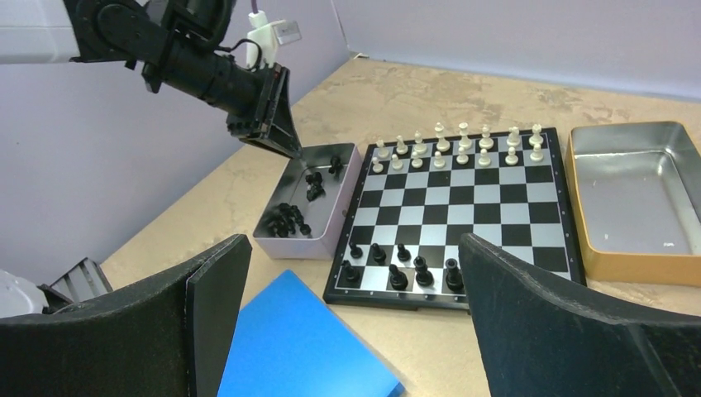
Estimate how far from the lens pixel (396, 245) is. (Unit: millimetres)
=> 450 mm
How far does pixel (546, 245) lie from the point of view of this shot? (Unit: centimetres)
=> 39.0 cm
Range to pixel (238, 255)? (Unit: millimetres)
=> 135 mm
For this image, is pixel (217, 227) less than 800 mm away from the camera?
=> yes
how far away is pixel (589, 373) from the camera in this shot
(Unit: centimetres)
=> 6.7 cm
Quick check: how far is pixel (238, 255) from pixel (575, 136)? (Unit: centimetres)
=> 46.2 cm
